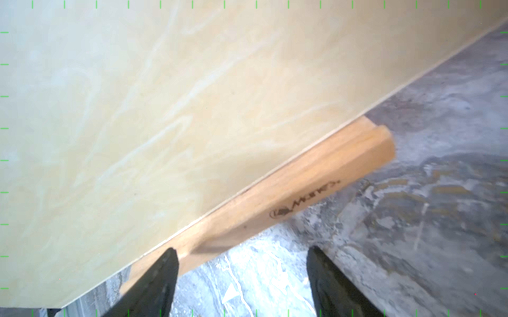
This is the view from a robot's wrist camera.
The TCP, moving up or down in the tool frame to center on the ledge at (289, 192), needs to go 1.4 inches up.
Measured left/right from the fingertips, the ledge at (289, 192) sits 0.8 inches to the right.
